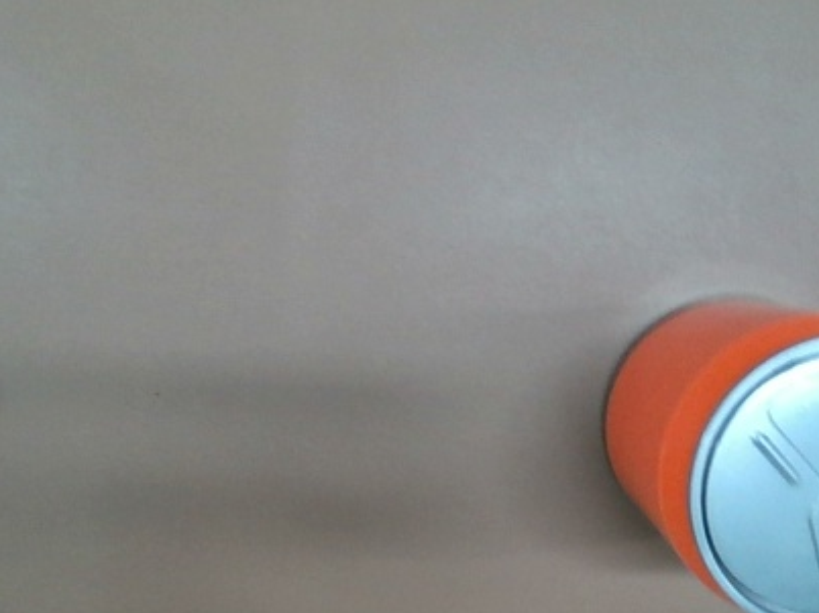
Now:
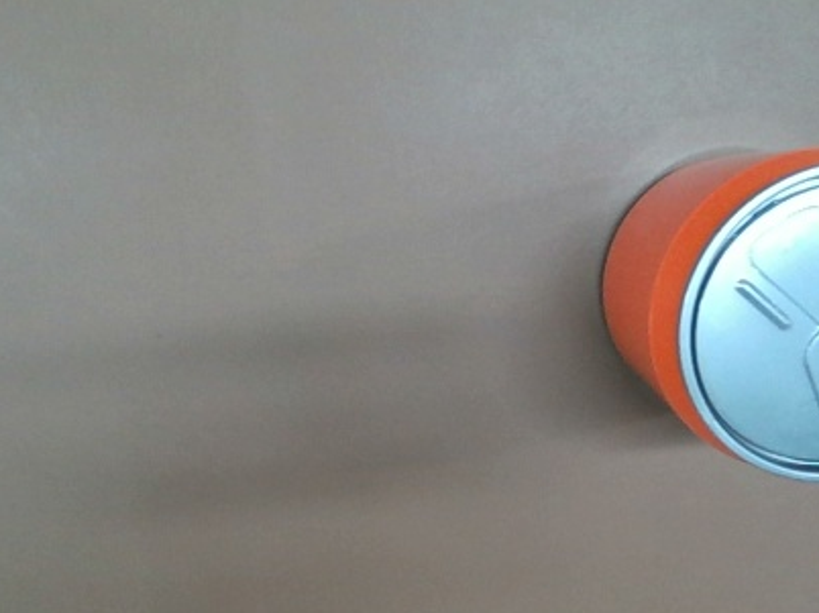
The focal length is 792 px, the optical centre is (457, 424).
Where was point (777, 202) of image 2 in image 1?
[799, 362]
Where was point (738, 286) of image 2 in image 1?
[754, 437]
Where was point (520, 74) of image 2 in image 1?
[554, 196]
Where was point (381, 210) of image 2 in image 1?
[401, 304]
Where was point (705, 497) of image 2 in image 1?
out of view
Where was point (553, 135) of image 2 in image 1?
[577, 257]
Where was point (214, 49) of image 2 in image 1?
[262, 128]
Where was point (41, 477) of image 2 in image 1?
[8, 520]
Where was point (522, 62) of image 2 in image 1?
[557, 185]
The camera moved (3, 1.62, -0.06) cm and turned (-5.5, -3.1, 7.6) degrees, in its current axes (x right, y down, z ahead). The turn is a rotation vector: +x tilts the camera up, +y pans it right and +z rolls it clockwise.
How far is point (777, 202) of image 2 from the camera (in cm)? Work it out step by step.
Same point in image 1: (799, 362)
Lens distortion: small
With the camera's turn undone = (799, 362) rotated by (5.5, 3.1, -7.6) degrees = (840, 233)
Disparity in x = 840 − 777 = 63 px
Pixels from centre = 840 − 457 = 383 px
Depth = (focal length × move right − pixels from centre × move ahead) / disparity = (792 × 3 − 383 × (-0.06)) / 63 = (2376 − (-22.98)) / 63 = 2398.98 / 63 = 38.1 cm
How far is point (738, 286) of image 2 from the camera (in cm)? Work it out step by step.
Same point in image 1: (754, 437)
Lens distortion: small
With the camera's turn undone = (754, 437) rotated by (5.5, 3.1, -7.6) degrees = (800, 317)
Disparity in x = 800 − 738 = 62 px
Pixels from centre = 800 − 457 = 343 px
Depth = (focal length × move right − pixels from centre × move ahead) / disparity = (792 × 3 − 343 × (-0.06)) / 62 = (2376 − (-20.58)) / 62 = 2396.58 / 62 = 38.7 cm
